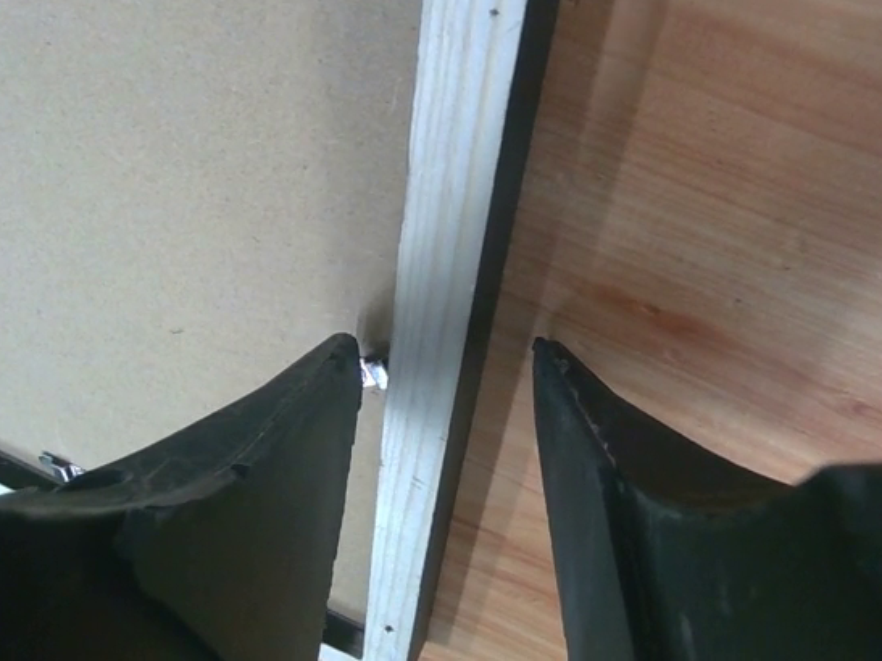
Should you shift left or right to be lined up with the plain brown fibreboard backing board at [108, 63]?
left
The plain brown fibreboard backing board — how far ahead of the fingertips along the approach axis? Answer in cm. Number only.
4.8
